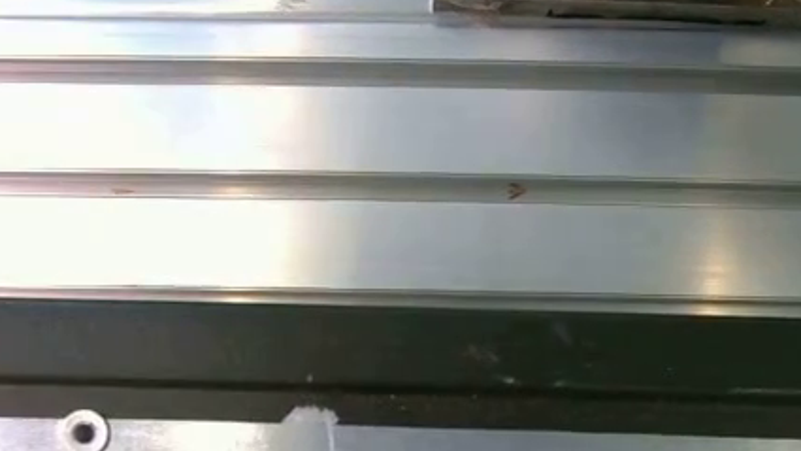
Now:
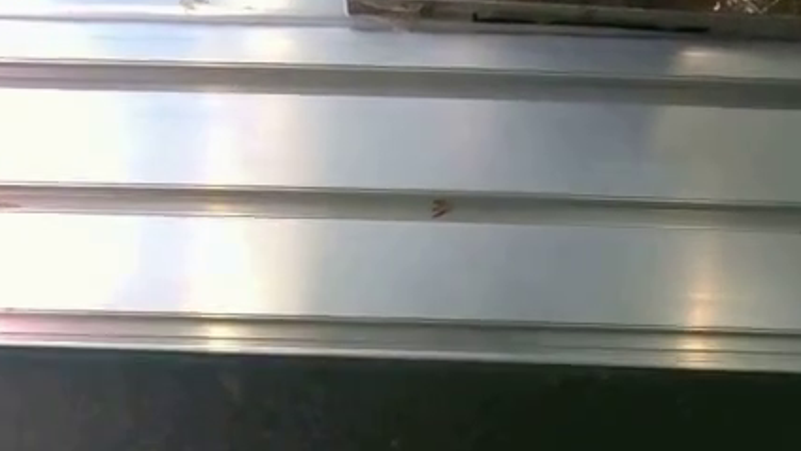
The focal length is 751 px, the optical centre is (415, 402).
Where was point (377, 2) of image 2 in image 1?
[462, 1]
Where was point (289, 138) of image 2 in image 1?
[377, 128]
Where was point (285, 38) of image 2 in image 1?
[375, 34]
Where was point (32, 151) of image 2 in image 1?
[146, 141]
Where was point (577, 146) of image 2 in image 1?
[643, 132]
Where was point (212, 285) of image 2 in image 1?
[312, 263]
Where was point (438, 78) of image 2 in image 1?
[515, 70]
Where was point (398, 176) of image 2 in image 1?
[480, 161]
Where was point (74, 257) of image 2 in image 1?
[186, 238]
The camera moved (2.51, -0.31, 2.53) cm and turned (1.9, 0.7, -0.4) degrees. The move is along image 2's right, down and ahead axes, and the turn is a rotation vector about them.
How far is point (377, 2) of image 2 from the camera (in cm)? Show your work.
Match in image 1: (462, 1)
Lens distortion: small
Corrected for the turn = (462, 1) rotated by (-1.9, -0.7, 0.4) degrees = (455, 33)
Shift in x = 455 - 377 = 78 px
Pixels from centre = 455 - 415 = 40 px
Depth = (focal length · move right - pixels from centre · move ahead) / shift = (751 · 2.51 - 40 · 2.53) / 78 = (1885.01 - 101.2) / 78 = 1783.81 / 78 = 22.9 cm
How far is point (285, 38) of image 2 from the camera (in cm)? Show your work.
Match in image 1: (375, 34)
Lens distortion: small
Corrected for the turn = (375, 34) rotated by (-1.9, -0.7, 0.4) degrees = (369, 64)
Shift in x = 369 - 285 = 84 px
Pixels from centre = 369 - 415 = -46 px
Depth = (focal length · move right - pixels from centre · move ahead) / shift = (751 · 2.51 - (-46) · 2.53) / 84 = (1885.01 - (-116.38)) / 84 = 2001.39 / 84 = 23.8 cm
